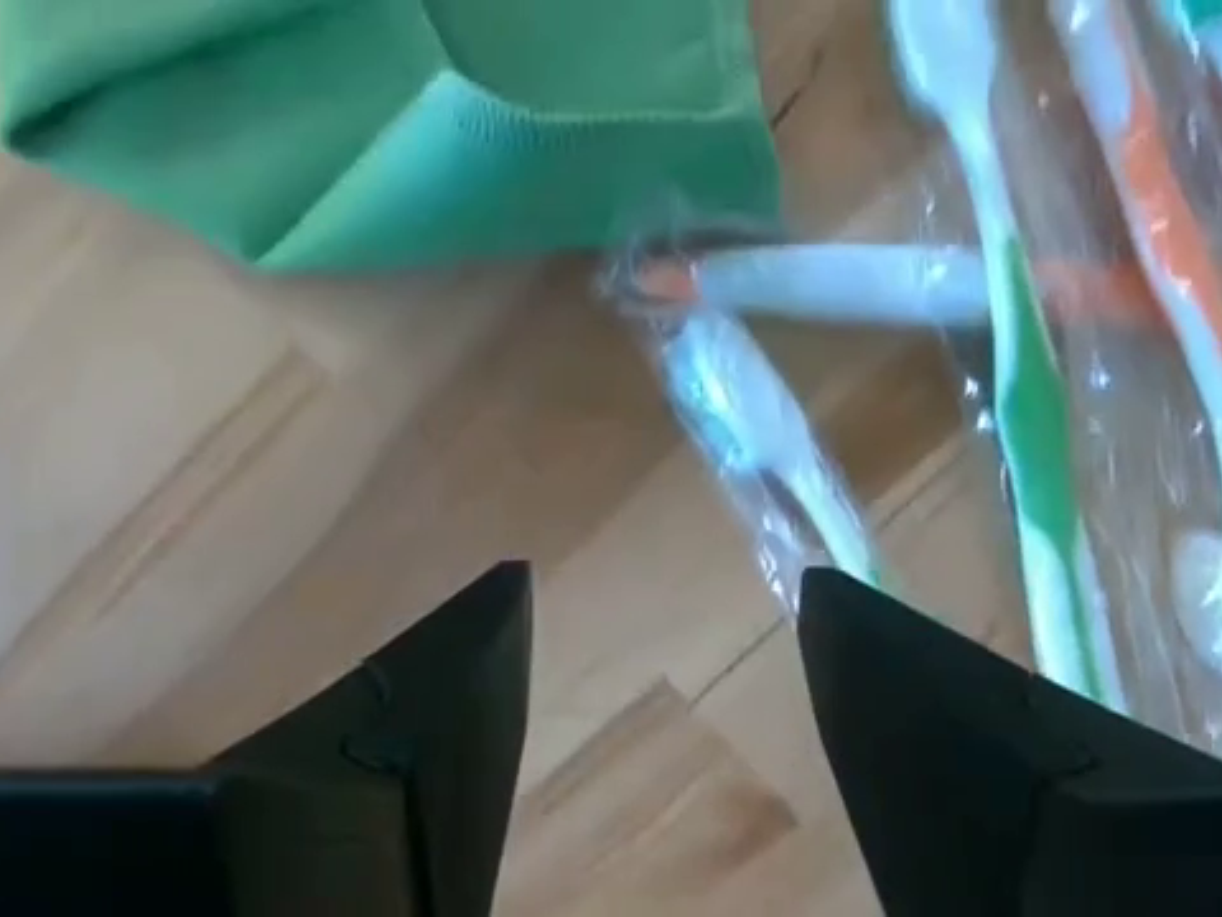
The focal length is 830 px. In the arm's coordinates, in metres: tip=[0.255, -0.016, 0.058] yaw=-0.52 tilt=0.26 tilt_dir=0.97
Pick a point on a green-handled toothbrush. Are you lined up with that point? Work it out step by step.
Green-handled toothbrush: pixel (1080, 648)
Where the gripper would land: (633, 539)
Gap right in the picture ≈ 0.085 m
Gap up in the picture ≈ -0.020 m
Picture right, in the arm's axes = (cos(yaw), sin(yaw)) = (cos(-0.52), sin(-0.52)) = (0.868, -0.497)
Picture up, in the arm's axes = (-sin(yaw), cos(yaw)) = (0.497, 0.868)
Move = gap right × picture right + gap up × picture up = 0.085 × (0.868, -0.497) + (-0.020) × (0.497, 0.868) = (0.064, -0.060) m
New position = tip + move = (0.255, -0.016) + (0.064, -0.060) = (0.319, -0.076) m
Distance to move = √(0.064² + (-0.060)²) = 0.088 m
Lined up (within 0.02 m)? 0.088 ≥ 0.02, so no
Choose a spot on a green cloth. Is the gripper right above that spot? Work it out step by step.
Green cloth: pixel (344, 131)
Where the gripper would land: (633, 539)
Gap right in the picture ≈ -0.051 m
Gap up in the picture ≈ 0.075 m
Picture right, in the arm's axes = (cos(yaw), sin(yaw)) = (cos(-0.52), sin(-0.52)) = (0.868, -0.497)
Picture up, in the arm's axes = (-sin(yaw), cos(yaw)) = (0.497, 0.868)
Move = gap right × picture right + gap up × picture up = -0.051 × (0.868, -0.497) + 0.075 × (0.497, 0.868) = (-0.007, 0.090) m
New position = tip + move = (0.255, -0.016) + (-0.007, 0.090) = (0.248, 0.074) m
Distance to move = √((-0.007)² + 0.090²) = 0.090 m
Lined up (within 0.02 m)? 0.090 ≥ 0.02, so no
